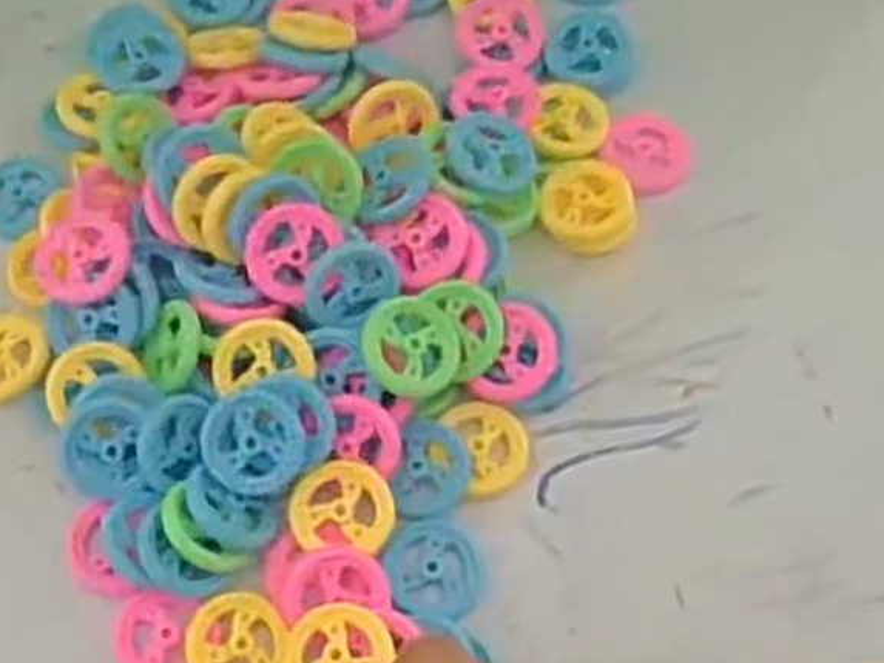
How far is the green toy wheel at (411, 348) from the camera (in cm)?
34.0
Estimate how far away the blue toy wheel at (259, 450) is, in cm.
33.4
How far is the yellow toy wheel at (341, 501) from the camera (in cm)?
33.7
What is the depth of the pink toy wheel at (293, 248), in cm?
34.7
